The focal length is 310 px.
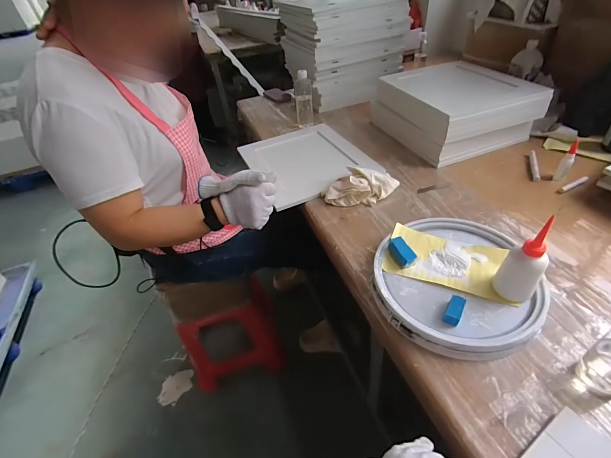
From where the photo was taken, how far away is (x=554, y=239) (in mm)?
618

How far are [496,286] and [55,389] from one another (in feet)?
5.60

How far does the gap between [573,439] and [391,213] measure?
19.71 inches

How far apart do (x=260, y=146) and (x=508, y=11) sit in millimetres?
891

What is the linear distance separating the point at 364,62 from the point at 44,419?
1914mm

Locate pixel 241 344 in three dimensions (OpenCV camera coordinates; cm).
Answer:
(-26.9, 49.6, 132.3)

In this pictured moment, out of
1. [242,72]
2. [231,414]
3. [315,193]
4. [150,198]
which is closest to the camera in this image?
[150,198]

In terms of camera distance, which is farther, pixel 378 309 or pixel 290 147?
pixel 290 147

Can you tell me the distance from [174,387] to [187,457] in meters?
0.25

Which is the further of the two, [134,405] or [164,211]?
[134,405]

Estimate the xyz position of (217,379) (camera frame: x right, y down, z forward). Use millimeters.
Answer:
(-359, 621, 1282)

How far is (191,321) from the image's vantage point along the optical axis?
3.516 feet

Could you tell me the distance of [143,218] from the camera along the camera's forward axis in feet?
2.05

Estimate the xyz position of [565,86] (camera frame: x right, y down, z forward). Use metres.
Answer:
(0.853, -0.468, 0.983)

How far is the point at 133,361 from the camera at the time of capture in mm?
1368

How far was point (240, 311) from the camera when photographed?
1.07 metres

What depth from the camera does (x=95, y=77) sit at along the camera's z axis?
55.6 centimetres

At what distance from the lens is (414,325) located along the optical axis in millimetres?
495

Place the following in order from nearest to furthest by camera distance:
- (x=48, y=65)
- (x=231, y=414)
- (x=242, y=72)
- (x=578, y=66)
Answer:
(x=48, y=65) → (x=578, y=66) → (x=231, y=414) → (x=242, y=72)

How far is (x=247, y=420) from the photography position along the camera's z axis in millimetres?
1233

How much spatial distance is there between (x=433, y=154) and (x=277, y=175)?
446mm

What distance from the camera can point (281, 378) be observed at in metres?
1.28

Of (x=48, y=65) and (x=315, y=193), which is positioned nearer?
(x=48, y=65)
